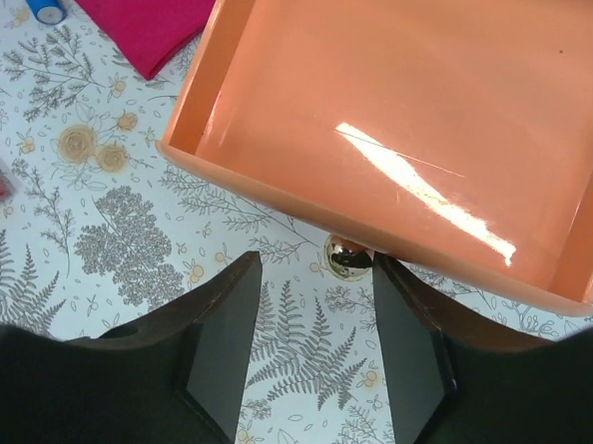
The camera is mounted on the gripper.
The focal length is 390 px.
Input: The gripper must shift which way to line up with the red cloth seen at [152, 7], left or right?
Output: Left.
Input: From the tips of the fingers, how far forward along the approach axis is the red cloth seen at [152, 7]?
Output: 31 cm.
